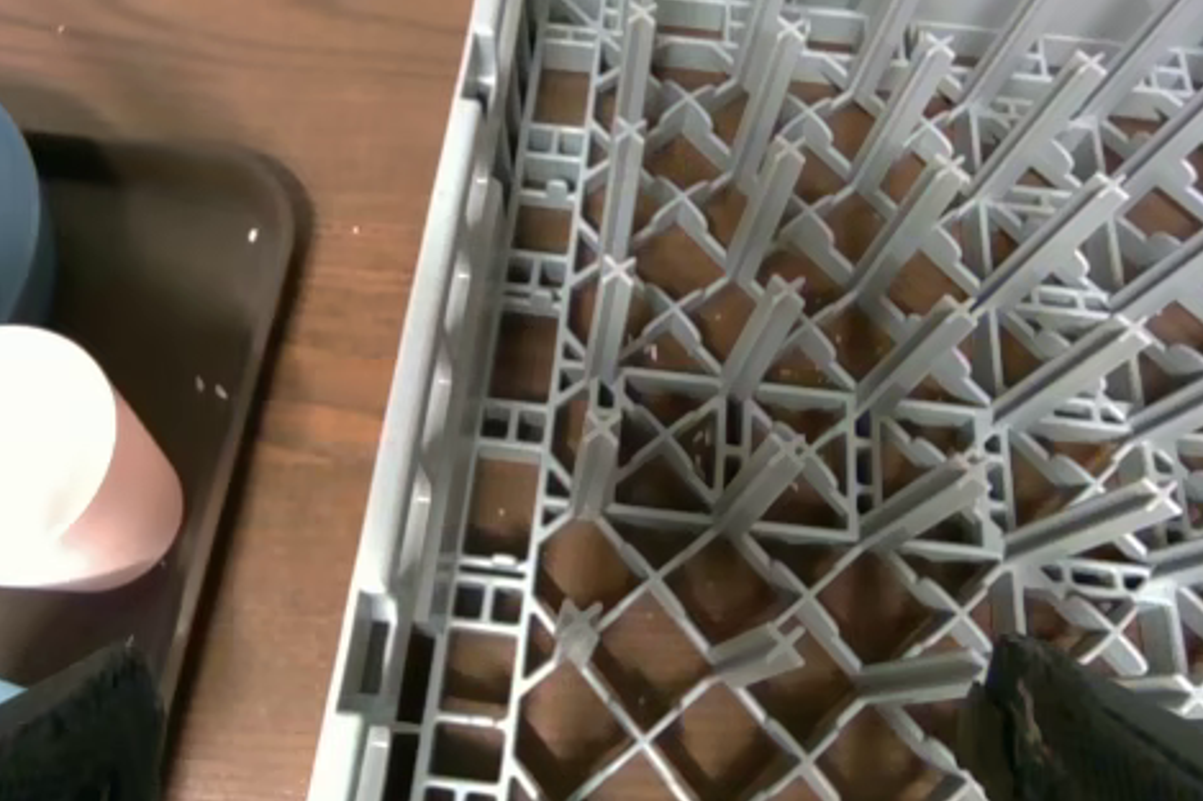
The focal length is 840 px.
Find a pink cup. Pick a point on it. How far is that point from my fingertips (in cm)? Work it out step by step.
Where the fingertips would meet: pixel (552, 713), depth ~ 9.5 cm
Pink cup: pixel (16, 496), depth ~ 23.0 cm
Ahead = object depth - fingertip depth = 23.0 - 9.5 = 13.5 cm
Right of the fingertips ~ -14.9 cm
Down from the fingertips ~ -1.0 cm
Distance = sqrt(ahead**2 + right**2 + down**2) = sqrt(13.5**2 + (-14.9)**2 + (-1.0)**2) = 20.1 cm
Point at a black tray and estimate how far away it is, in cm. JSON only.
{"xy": [170, 216], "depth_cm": 36.5}
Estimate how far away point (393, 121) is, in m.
0.39
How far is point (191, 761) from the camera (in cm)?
28.3
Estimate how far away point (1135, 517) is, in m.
0.23
